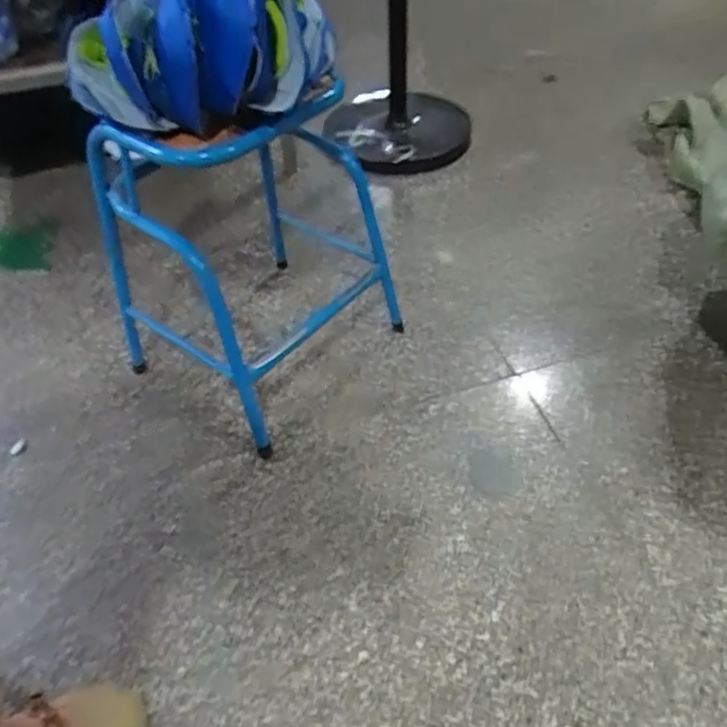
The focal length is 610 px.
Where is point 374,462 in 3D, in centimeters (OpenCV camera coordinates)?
(1.8, 16.5, 102.2)

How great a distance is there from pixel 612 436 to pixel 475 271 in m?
0.519

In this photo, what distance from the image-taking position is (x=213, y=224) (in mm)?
1532

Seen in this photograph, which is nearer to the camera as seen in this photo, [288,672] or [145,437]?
[288,672]

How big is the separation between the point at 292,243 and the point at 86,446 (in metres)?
0.667

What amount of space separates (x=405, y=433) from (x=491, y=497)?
18.4 centimetres

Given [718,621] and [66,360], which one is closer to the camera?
[718,621]

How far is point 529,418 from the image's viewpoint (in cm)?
108.5

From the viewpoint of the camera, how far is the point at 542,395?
43.69 inches

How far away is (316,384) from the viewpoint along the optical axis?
1158 mm

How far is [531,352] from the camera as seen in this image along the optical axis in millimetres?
1181

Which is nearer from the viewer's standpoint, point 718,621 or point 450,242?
point 718,621

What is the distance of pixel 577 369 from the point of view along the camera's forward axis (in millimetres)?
1149

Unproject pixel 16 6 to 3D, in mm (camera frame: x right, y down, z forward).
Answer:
(-781, -805, 1377)

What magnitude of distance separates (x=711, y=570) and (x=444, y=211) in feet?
3.371

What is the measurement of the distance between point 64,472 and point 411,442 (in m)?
0.588

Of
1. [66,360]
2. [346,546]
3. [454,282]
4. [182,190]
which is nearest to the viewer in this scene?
[346,546]

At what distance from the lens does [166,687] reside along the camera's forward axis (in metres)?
0.791

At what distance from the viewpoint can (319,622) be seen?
33.22 inches

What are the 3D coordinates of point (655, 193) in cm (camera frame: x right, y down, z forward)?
(72.4, -42.1, 151.5)

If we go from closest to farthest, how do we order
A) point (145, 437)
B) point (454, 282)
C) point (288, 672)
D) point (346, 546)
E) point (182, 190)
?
point (288, 672), point (346, 546), point (145, 437), point (454, 282), point (182, 190)

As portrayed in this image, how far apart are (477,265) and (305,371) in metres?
0.507

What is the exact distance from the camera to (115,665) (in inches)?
32.04
